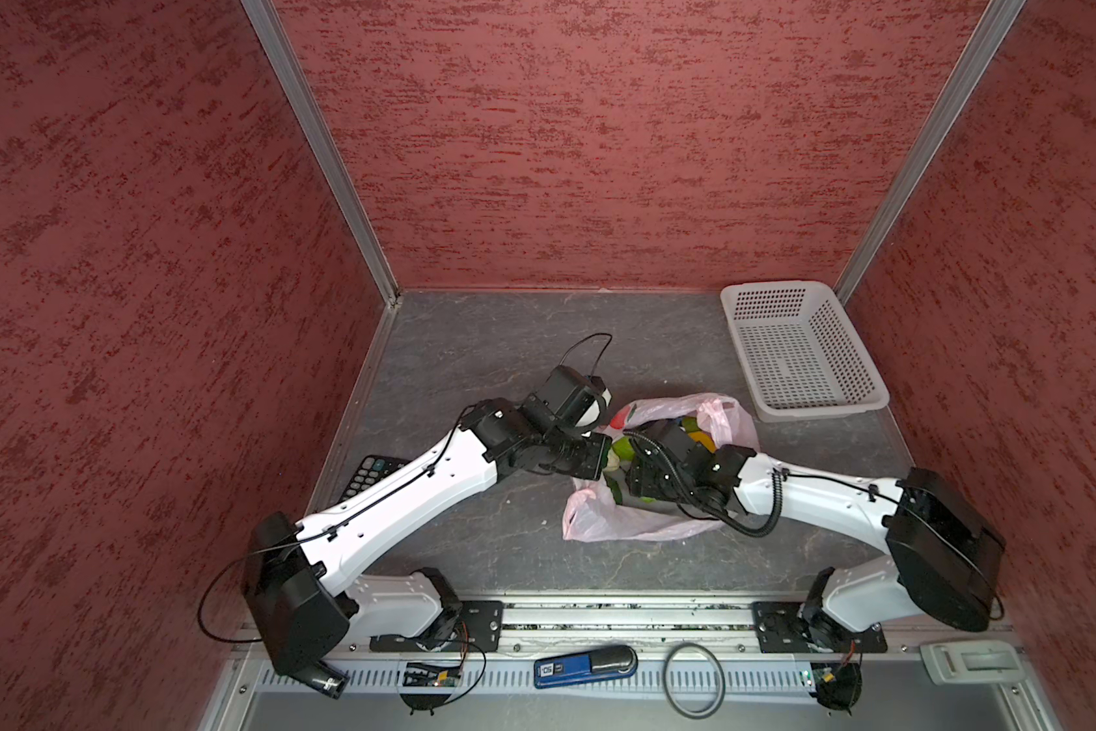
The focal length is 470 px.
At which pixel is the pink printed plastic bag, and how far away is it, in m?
(593, 512), 0.671 m
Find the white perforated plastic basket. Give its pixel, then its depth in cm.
(798, 349), 112.2 cm
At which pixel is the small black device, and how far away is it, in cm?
(312, 669), 69.0 cm
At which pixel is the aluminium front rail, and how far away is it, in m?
(440, 628), 0.643 m
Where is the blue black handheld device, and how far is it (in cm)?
(617, 660), 67.7 cm
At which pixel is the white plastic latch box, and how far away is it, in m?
(949, 662), 0.695 m
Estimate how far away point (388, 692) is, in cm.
70.6
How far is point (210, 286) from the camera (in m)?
0.689
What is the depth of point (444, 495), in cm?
47.6
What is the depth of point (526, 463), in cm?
53.7
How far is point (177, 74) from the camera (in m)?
0.635
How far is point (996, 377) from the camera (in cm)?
79.6
